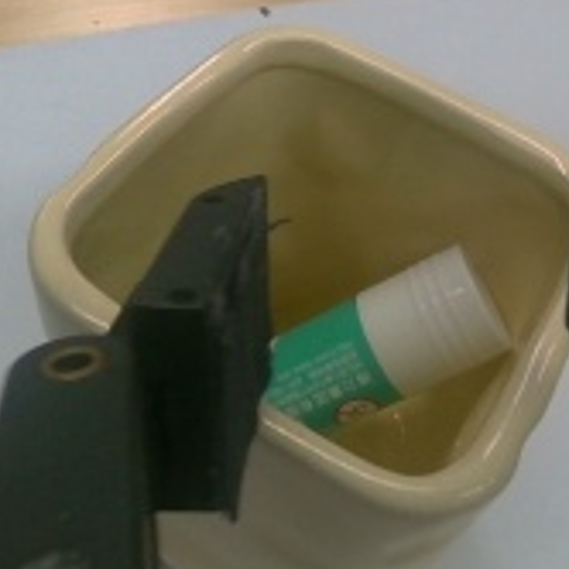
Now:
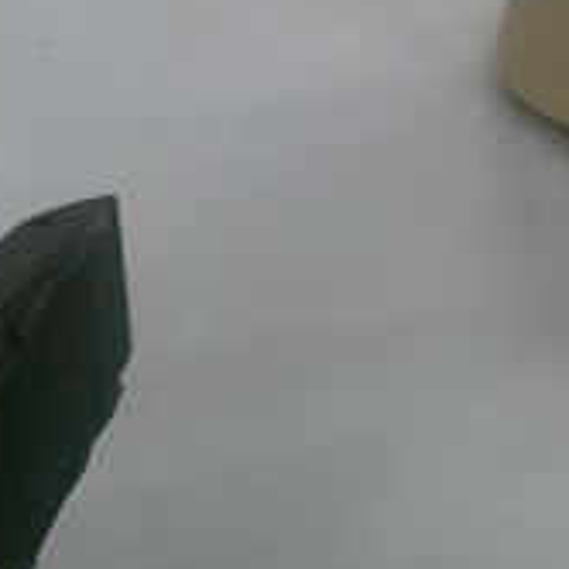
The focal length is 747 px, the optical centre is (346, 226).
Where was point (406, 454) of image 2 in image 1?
out of view
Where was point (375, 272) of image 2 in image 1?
out of view
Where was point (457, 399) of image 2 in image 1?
out of view
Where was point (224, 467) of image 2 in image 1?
out of view
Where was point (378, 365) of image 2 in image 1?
out of view
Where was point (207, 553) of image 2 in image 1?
out of view
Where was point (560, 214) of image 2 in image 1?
out of view
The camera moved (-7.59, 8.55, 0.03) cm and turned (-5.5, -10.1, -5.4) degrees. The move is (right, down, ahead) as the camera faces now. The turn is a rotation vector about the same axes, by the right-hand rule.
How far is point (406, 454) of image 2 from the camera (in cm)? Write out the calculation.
In image 1: out of view, so can't triangulate
Depth by eye ≈ 15.2 cm
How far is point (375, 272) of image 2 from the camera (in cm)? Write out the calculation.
In image 1: out of view, so can't triangulate
Depth by eye ≈ 17.4 cm
